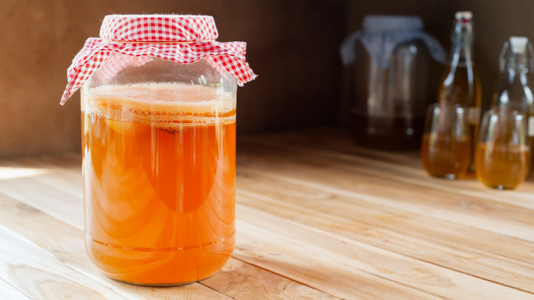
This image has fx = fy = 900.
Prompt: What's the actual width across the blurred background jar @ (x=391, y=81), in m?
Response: Approx. 0.16 m

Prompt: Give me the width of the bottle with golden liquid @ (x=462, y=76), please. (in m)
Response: Approx. 0.06 m

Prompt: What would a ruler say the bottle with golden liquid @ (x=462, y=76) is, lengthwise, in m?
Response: Approx. 0.26 m

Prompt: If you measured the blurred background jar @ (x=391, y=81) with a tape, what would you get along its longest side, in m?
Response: Approx. 0.25 m

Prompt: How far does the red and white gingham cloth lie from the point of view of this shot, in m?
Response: Approx. 0.88 m

